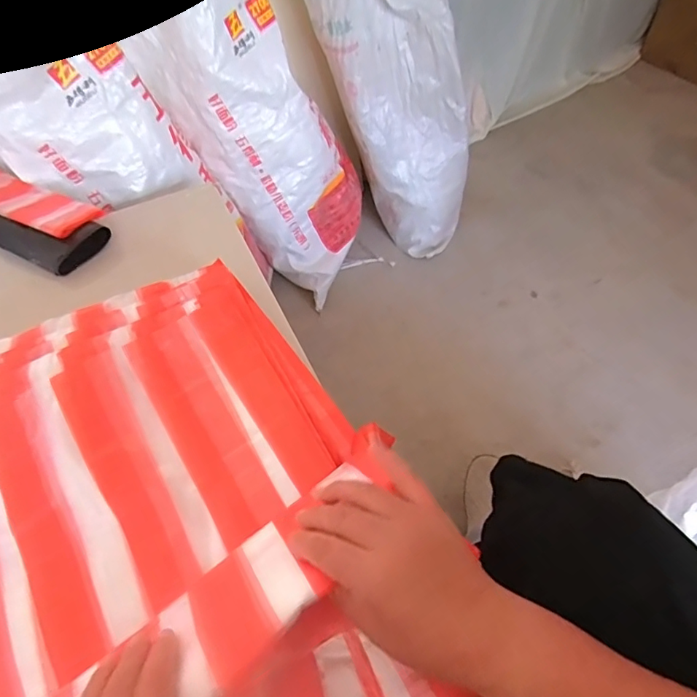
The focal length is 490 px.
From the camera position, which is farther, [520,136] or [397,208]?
[520,136]

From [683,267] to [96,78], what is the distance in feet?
3.847

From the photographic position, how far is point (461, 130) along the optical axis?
3.363 feet

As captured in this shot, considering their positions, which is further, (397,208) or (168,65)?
(397,208)

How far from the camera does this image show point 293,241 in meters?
1.035

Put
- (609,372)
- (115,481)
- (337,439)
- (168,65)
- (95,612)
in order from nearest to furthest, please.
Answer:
(95,612) → (115,481) → (337,439) → (168,65) → (609,372)

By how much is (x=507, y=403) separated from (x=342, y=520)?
74.6cm

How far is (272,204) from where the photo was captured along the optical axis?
38.36 inches

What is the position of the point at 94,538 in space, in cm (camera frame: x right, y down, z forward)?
(-21.1, 15.6, 40.7)

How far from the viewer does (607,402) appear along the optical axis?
0.964 metres

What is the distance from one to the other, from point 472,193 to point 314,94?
481mm

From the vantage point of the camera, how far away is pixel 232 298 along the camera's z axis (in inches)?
20.46

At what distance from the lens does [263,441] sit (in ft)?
1.478

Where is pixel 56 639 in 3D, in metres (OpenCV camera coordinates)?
(-0.220, 0.217, 0.373)

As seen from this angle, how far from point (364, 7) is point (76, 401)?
797mm

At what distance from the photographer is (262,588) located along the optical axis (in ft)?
1.133

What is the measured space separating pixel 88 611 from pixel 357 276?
36.35 inches

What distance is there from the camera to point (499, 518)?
55.6 centimetres

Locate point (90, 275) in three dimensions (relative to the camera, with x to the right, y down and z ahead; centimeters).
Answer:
(-36.1, -10.2, 66.3)

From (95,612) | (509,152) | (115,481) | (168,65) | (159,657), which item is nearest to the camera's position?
(159,657)

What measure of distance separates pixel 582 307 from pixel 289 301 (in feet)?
2.171

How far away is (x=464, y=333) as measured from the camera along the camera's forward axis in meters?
1.107
